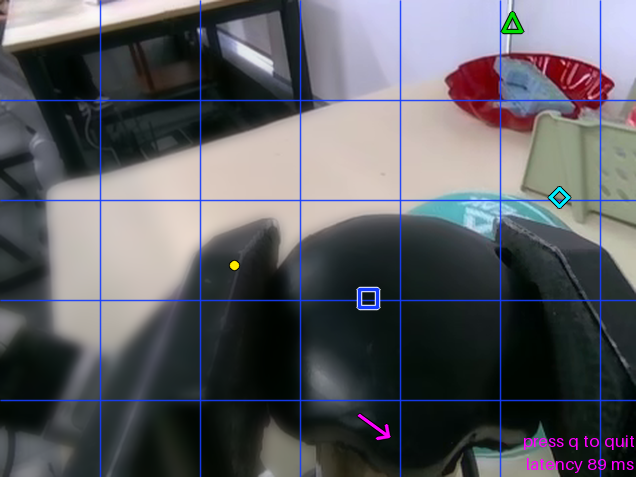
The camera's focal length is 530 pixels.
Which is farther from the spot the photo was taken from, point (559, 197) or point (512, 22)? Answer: point (512, 22)
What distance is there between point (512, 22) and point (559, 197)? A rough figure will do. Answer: 52 cm
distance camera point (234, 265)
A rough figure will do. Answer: 8 cm
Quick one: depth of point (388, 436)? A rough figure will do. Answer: 7 cm
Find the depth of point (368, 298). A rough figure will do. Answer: 7 cm
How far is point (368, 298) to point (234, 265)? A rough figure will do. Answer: 2 cm
